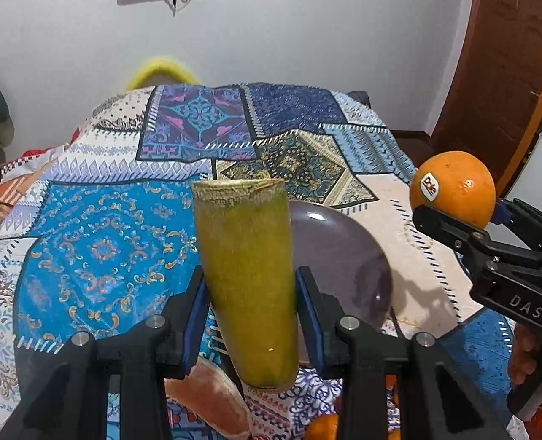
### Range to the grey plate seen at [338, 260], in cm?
28.1

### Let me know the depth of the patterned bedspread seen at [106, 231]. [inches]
10.2

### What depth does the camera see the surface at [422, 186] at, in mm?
147

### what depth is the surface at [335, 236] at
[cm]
29.8

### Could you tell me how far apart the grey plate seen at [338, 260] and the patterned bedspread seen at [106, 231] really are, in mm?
268

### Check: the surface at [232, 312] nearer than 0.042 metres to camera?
No

